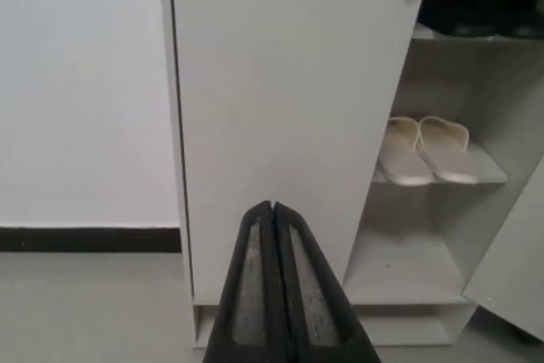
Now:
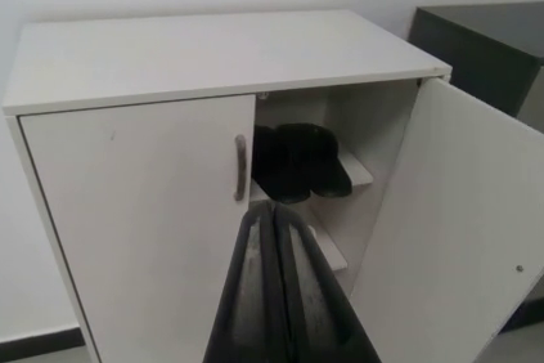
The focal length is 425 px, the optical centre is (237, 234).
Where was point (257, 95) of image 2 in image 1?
out of view
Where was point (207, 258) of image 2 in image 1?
[347, 81]
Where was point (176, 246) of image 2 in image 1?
[314, 48]
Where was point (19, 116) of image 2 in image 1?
out of view
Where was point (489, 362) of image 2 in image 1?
out of view
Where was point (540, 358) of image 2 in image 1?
out of view
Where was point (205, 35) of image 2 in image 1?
out of view
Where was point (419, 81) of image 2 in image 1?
out of view
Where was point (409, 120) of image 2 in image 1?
out of view
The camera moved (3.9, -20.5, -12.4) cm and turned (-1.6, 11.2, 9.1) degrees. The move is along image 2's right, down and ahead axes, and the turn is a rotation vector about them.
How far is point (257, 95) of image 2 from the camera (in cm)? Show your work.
In image 1: out of view, so can't triangulate
Estimated depth ~ 43.0 cm
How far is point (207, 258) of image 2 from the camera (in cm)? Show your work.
In image 1: (347, 81)
Lens distortion: small
With the camera's turn undone = (347, 81) rotated by (1.6, -11.2, -9.1) degrees = (237, 63)
Shift in y = 63 - 258 = -195 px
Pixels from centre = 63 - 234 = -171 px
Depth = (focal length * move down - pixels from centre * move ahead) / shift = (425 * (-20.5) - (-171) * (-12.4)) / (-195) = (-8712.5 - 2120.4) / (-195) = -10832.9 / (-195) = 55.6 cm
